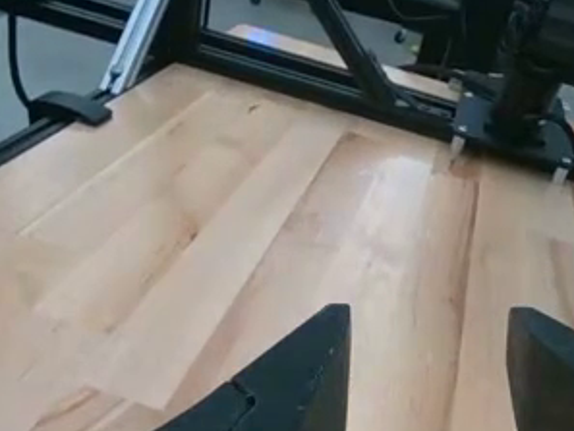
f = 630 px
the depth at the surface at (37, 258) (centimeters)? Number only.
39.0
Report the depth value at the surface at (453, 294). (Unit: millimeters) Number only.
416
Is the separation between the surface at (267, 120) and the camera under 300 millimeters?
no
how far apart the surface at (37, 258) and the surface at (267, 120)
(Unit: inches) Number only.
10.6
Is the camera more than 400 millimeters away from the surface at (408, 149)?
yes
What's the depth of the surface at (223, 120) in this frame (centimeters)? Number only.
58.2
